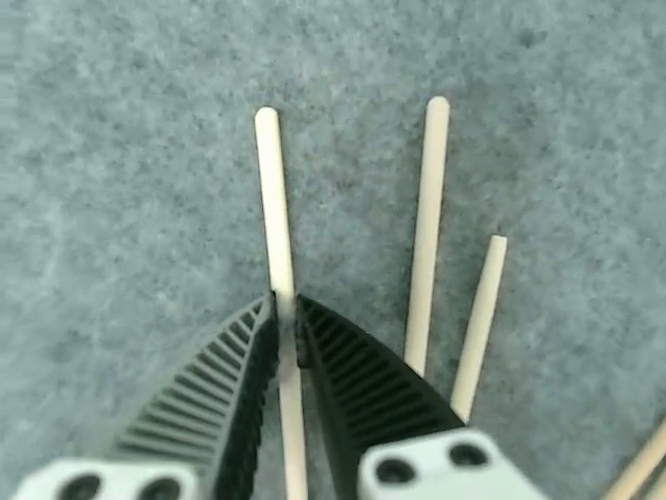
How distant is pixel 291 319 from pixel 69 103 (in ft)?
0.238

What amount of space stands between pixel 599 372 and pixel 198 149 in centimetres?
14.0

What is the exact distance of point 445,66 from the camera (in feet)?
0.415

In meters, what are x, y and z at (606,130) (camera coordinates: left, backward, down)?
(-0.082, -0.141, -0.036)

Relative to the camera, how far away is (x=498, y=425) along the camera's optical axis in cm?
14.5

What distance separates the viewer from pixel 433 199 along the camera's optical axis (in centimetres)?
12.8

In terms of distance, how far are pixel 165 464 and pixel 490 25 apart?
129 millimetres

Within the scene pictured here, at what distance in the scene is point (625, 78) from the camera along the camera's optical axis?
0.141 metres

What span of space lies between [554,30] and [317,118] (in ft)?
0.240

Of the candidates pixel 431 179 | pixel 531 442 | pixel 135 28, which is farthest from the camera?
pixel 531 442

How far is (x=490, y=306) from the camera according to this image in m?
0.136

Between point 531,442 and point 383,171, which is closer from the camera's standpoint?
point 383,171

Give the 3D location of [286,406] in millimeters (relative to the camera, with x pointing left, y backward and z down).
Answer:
(13, -127, 42)

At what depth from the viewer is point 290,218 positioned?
121mm

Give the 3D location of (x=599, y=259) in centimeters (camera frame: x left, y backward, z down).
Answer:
(-8.3, -14.6, 0.3)

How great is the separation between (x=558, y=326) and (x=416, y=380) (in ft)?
0.244

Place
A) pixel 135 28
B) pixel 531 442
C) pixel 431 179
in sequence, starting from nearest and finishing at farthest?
pixel 135 28
pixel 431 179
pixel 531 442

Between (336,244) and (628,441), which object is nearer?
(336,244)

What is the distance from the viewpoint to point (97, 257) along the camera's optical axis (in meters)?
0.111

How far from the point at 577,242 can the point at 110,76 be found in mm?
135

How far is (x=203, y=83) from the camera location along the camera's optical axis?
11.2 cm

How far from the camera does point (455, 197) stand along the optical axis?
0.433 feet

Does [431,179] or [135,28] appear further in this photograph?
[431,179]
